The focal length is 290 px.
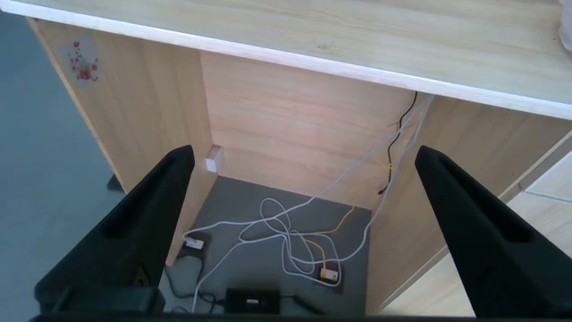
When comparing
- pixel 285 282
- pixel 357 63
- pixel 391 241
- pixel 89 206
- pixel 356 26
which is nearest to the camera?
pixel 357 63

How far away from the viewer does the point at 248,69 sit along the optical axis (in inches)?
36.29

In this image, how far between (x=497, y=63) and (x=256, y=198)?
105.2 centimetres

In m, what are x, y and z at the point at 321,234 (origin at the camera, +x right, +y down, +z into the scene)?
(0.147, 0.289, 1.215)

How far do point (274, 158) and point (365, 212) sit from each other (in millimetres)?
460

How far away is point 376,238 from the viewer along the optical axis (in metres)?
1.128

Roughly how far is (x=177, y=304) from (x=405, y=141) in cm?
96.7

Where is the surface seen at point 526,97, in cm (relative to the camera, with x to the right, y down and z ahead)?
(25.4, -7.0, 30.9)

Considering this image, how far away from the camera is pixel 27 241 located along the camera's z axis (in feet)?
3.812

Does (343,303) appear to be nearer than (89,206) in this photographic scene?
Yes

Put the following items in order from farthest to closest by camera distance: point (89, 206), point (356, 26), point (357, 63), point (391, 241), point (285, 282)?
point (89, 206), point (285, 282), point (391, 241), point (356, 26), point (357, 63)

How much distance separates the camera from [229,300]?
3.424 ft

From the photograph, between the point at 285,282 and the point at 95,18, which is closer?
the point at 95,18

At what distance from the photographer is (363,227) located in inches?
48.79

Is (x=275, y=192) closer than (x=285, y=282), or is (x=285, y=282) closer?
(x=285, y=282)

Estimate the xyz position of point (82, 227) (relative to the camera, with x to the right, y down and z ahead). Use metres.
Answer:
(-0.839, 0.260, 1.211)

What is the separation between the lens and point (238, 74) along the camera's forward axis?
0.941 metres

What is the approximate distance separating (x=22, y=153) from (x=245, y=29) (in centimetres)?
162.0

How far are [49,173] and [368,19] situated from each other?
1.554m

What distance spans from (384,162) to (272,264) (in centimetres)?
57.3

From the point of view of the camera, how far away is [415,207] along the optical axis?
836 mm

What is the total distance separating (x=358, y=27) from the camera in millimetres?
394

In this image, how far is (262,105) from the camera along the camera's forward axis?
3.315 feet
